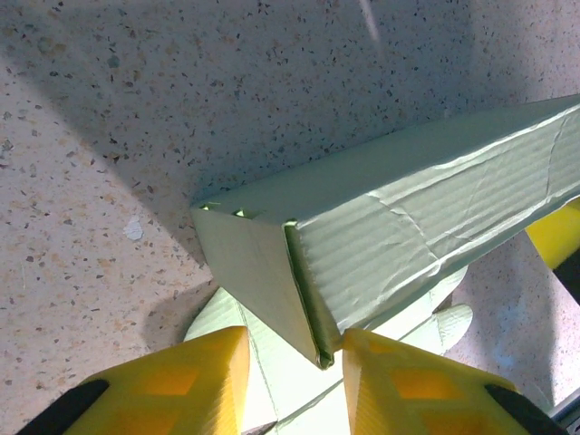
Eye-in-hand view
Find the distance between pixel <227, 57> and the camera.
167 mm
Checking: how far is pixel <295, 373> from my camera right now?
210 mm
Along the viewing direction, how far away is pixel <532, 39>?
284 mm
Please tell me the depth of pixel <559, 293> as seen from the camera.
370 mm
